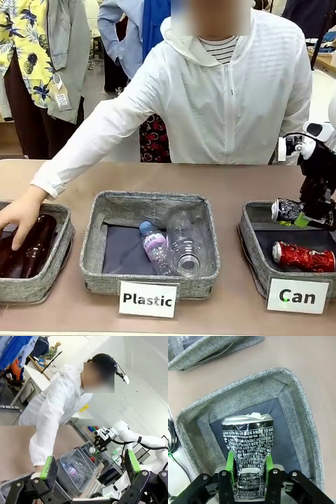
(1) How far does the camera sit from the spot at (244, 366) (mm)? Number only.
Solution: 254
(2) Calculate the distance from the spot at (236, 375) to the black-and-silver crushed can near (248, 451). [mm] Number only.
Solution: 193
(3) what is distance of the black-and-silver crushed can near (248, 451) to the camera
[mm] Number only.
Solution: 113
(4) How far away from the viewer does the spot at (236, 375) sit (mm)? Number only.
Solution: 259
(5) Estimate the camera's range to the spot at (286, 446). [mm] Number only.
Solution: 268
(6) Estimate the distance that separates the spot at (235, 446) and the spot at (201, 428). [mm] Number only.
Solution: 185
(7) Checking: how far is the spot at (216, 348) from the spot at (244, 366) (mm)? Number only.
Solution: 75
